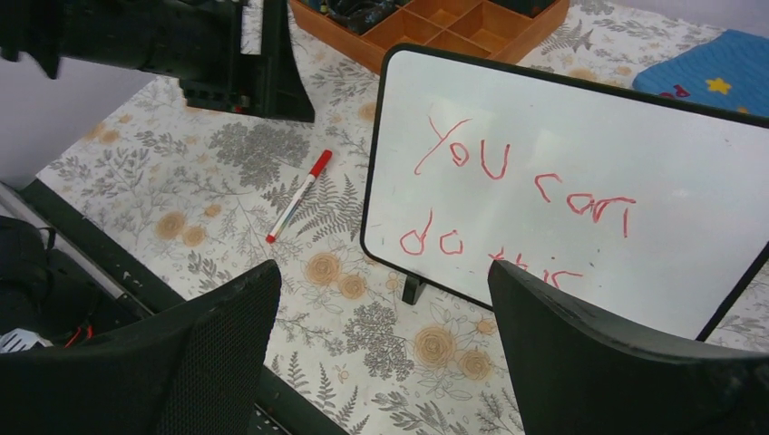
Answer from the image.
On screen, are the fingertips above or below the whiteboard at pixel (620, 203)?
Below
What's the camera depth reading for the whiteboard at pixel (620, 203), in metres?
About 0.281 m
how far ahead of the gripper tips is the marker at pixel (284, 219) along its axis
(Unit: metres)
About 0.221 m
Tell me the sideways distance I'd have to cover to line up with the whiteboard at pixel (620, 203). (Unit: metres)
Right 0.168 m
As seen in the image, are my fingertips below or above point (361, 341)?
Above
